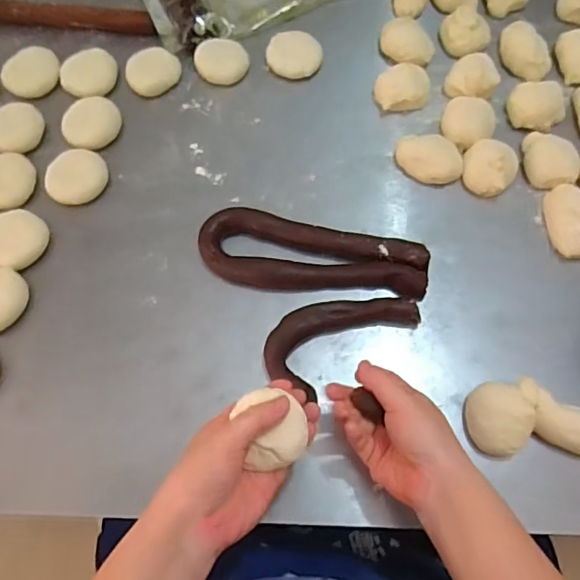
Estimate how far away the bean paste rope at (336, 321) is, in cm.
53.9
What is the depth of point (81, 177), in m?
0.607
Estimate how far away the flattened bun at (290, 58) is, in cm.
68.7
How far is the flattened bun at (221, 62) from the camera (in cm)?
68.4
